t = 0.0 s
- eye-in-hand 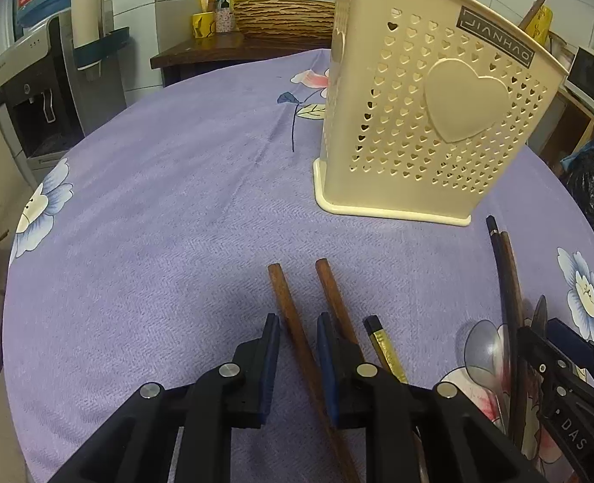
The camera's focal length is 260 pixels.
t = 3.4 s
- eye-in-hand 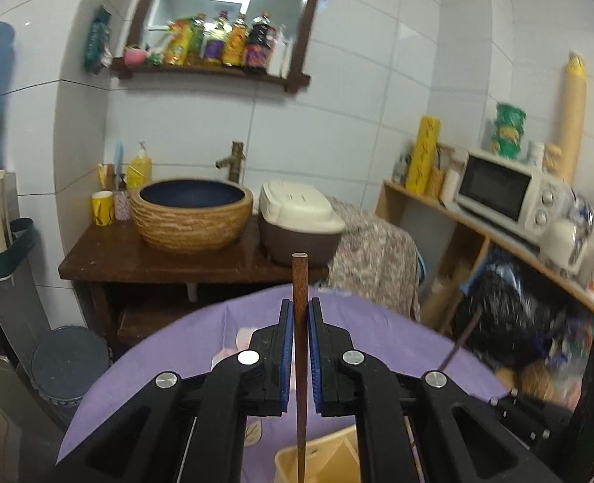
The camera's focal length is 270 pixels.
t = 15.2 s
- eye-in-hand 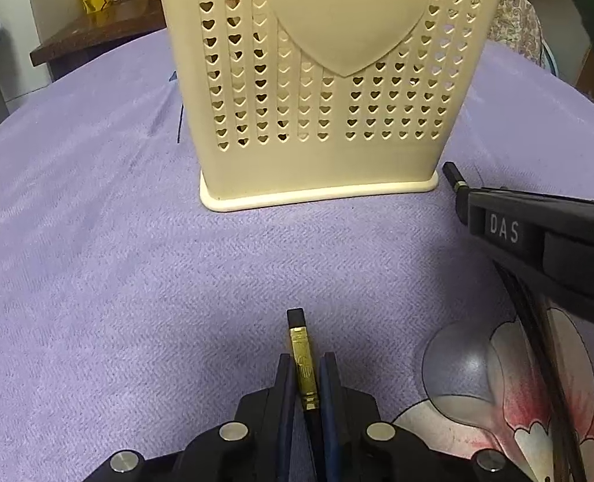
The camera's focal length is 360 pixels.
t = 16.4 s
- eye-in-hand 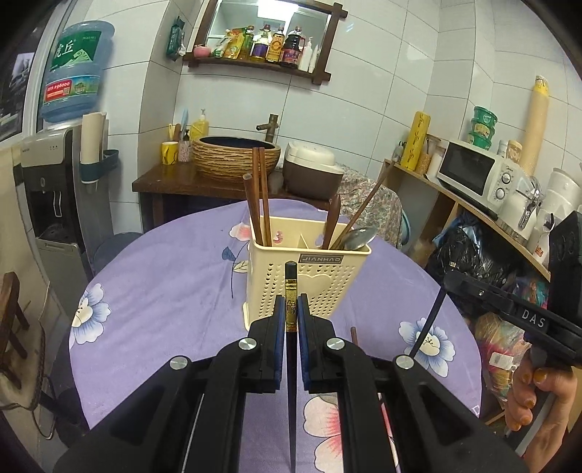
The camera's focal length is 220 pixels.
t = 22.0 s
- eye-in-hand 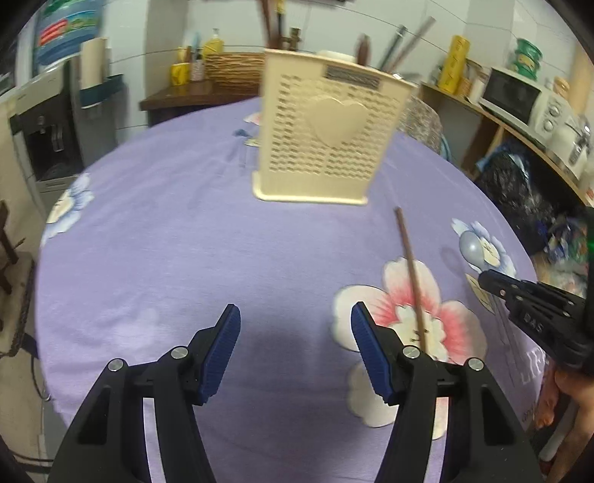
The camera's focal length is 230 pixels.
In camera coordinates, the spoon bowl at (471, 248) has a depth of 19.0 cm.
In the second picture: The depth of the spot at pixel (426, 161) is 105.4 cm.
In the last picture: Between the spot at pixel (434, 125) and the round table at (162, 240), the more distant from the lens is the spot at pixel (434, 125).
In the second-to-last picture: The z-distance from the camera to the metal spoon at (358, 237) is 28.5 cm.
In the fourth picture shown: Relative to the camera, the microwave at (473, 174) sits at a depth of 72.9 cm.
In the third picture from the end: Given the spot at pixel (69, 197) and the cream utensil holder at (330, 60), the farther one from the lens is the spot at pixel (69, 197).
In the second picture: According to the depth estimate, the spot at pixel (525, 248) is 63.8 cm from the camera.
